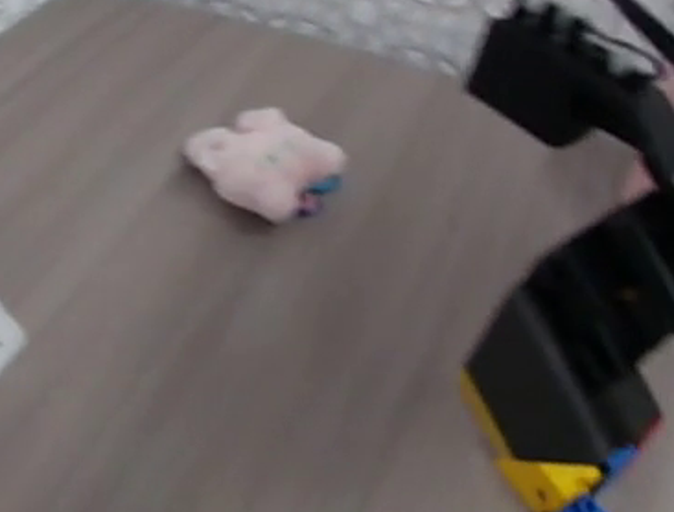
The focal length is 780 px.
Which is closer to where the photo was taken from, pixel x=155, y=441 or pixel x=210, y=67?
pixel x=155, y=441

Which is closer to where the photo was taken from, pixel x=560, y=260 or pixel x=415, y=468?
pixel x=560, y=260

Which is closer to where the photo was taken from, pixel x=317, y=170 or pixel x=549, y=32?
pixel x=549, y=32

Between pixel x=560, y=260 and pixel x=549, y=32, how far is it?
8.9 cm

